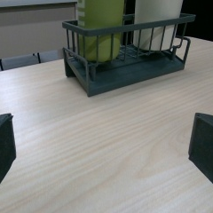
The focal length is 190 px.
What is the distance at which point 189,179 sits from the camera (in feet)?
0.615

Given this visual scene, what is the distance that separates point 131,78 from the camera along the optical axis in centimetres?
34.6

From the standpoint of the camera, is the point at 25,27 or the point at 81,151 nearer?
the point at 81,151

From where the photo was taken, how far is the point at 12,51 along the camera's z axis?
1.435m

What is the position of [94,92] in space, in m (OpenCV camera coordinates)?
(-0.020, -0.022, 0.313)

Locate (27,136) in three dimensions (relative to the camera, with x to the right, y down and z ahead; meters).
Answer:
(-0.096, 0.037, 0.227)

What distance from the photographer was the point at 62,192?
16.8cm

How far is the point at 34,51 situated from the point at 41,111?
1423 mm

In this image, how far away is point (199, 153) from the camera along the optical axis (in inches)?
3.71

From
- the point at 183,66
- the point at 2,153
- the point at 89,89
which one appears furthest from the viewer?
the point at 183,66

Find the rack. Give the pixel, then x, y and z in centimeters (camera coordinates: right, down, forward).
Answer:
(129,70), at (4.2, -6.6, 36.0)

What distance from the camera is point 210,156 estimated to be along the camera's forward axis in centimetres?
8.7

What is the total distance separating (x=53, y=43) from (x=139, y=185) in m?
1.593

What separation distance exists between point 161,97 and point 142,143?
0.116m

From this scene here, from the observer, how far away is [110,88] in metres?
0.327

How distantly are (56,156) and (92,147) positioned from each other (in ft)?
0.133

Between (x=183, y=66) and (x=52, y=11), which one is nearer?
(x=183, y=66)

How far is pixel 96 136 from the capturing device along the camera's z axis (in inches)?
9.14
